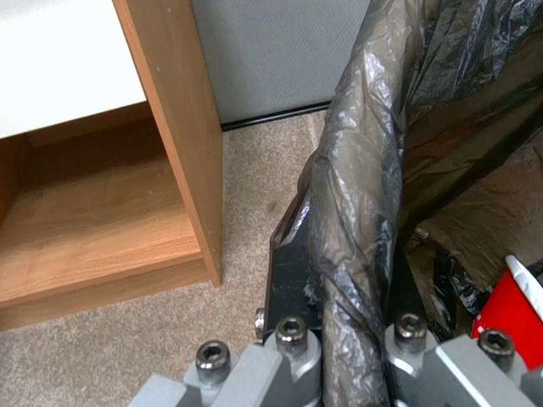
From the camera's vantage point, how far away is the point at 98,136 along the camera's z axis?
0.825 m

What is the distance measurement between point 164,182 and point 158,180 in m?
0.013

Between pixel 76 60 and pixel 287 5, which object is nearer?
pixel 76 60

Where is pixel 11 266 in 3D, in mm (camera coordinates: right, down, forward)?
(-408, 75, 673)

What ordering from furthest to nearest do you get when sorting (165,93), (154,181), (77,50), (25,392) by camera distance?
(154,181)
(25,392)
(165,93)
(77,50)

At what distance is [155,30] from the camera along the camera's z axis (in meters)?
0.494

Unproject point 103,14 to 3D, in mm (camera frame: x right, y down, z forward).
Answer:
(-166, -140, 418)

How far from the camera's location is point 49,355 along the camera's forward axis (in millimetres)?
645

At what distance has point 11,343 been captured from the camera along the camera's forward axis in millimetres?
670

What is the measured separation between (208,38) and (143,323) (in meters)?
0.394

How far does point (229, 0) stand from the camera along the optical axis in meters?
0.729

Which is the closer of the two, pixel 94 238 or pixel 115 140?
pixel 94 238

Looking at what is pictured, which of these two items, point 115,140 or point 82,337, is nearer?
point 82,337

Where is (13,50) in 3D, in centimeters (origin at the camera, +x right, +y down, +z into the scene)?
(-25.9, -11.6, 43.1)

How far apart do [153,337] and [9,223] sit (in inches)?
12.29

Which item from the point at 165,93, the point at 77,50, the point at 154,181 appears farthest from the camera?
the point at 154,181

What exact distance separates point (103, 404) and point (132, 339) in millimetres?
78

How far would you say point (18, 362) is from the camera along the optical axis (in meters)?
0.648

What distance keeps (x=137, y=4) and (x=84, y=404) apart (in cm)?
41.3

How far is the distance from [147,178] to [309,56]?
1.137ft

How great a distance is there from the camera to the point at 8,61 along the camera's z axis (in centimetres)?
43.8

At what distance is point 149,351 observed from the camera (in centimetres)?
61.7

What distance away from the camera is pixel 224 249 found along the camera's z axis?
700 mm
